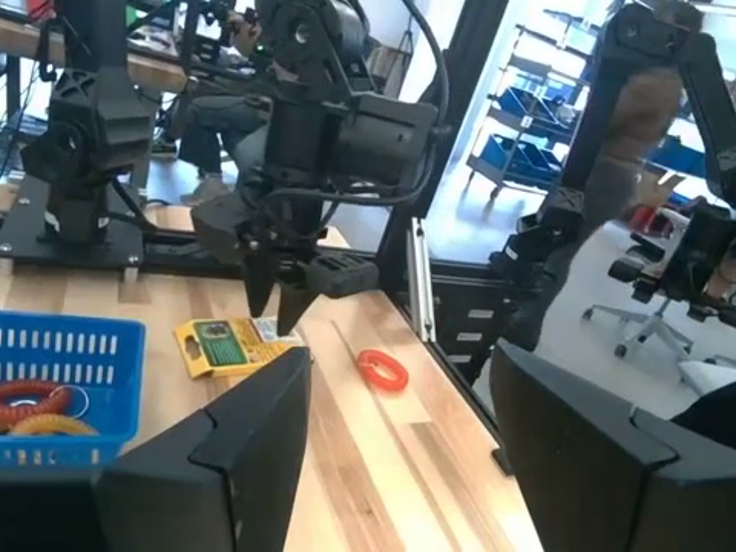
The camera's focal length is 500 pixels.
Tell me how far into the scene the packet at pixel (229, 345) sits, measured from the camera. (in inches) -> 17.6 in
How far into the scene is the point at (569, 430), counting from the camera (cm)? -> 7.5 cm
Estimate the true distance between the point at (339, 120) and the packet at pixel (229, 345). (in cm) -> 22.0 cm
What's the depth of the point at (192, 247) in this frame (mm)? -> 552 mm
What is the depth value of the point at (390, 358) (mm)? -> 511 mm
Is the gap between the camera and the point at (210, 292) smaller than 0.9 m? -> yes
